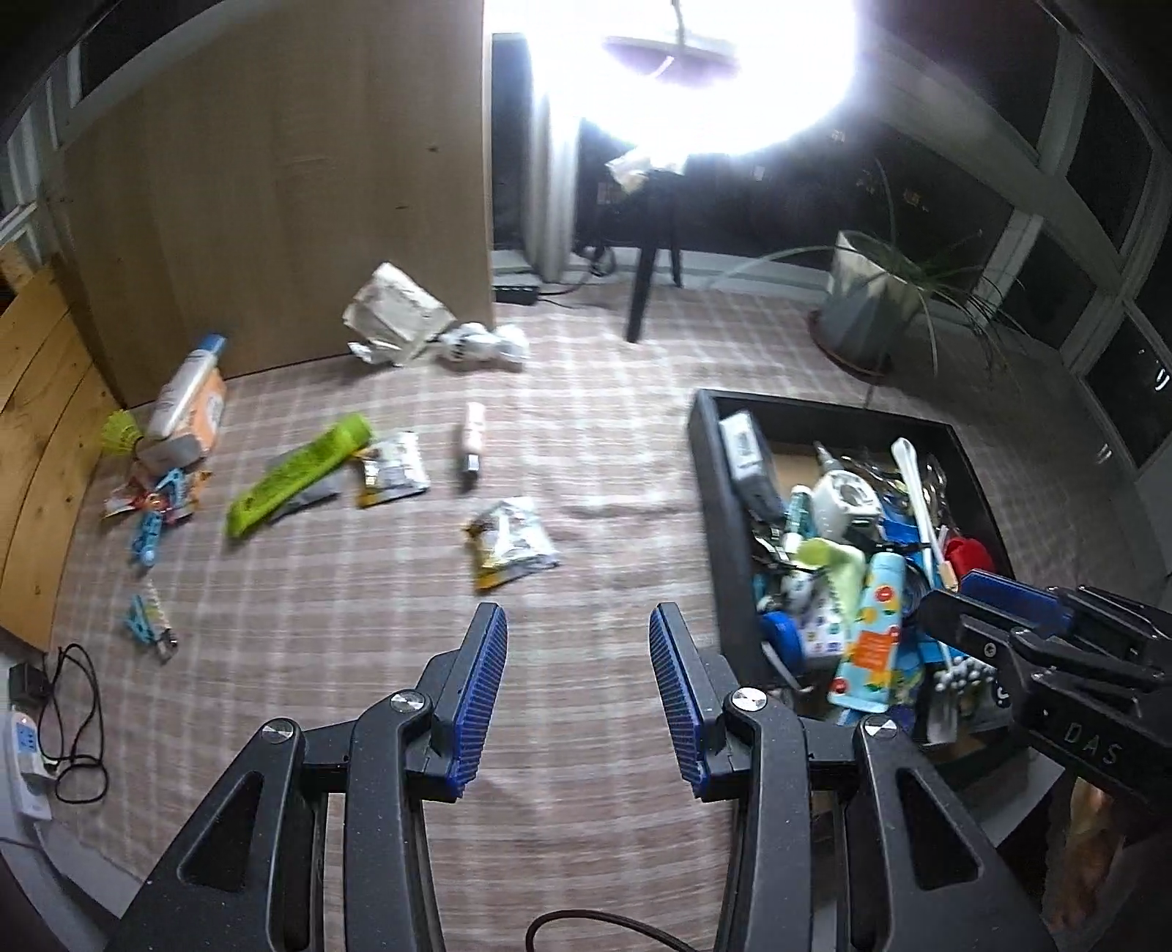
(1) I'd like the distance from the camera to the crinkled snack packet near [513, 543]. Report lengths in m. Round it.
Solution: About 0.32 m from the camera.
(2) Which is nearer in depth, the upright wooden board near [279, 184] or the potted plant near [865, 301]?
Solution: It's the upright wooden board.
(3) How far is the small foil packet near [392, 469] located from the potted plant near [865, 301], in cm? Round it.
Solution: Roughly 52 cm.
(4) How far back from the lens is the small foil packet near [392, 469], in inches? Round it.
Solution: Close to 13 in.
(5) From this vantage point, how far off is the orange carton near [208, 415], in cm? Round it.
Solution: Close to 34 cm.
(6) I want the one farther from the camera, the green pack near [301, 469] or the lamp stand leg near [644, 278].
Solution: the lamp stand leg
